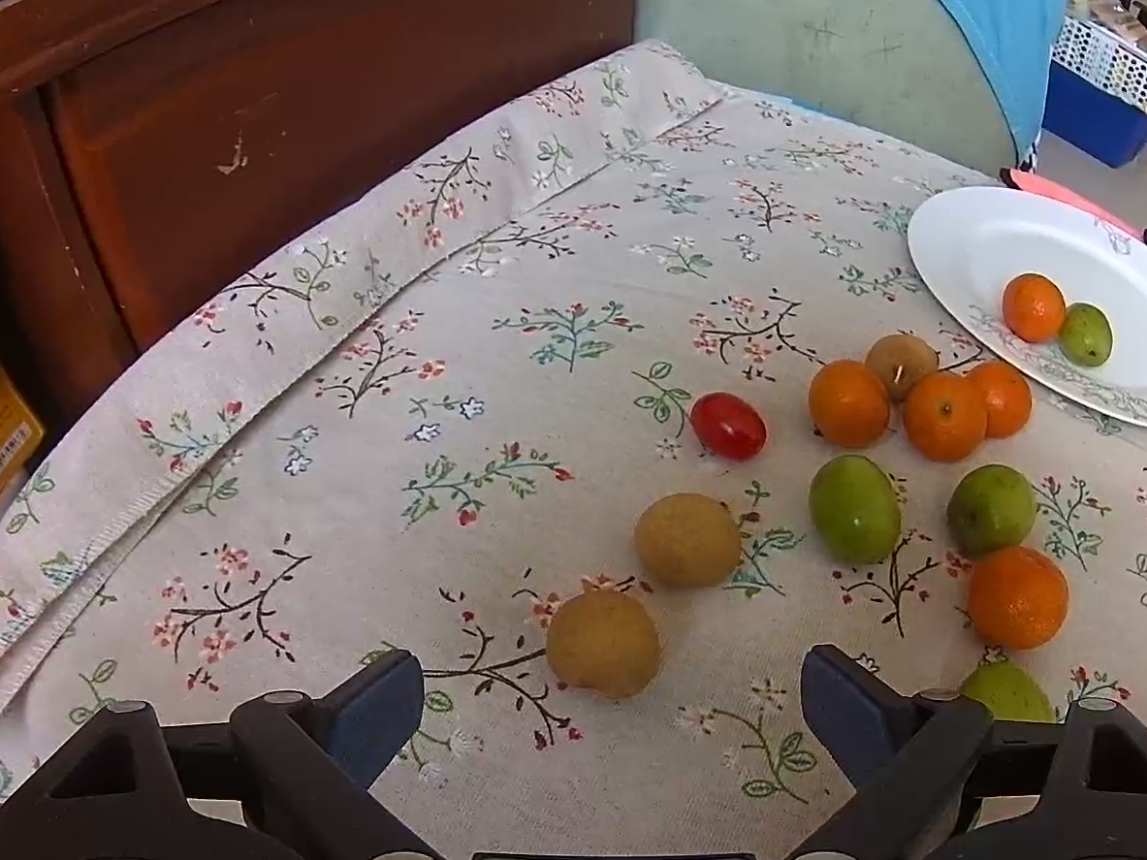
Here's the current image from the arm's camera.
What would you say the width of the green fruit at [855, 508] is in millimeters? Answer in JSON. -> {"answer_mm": 28}
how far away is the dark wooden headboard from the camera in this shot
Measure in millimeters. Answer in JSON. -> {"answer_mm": 190}
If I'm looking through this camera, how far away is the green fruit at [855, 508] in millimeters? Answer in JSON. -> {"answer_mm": 214}
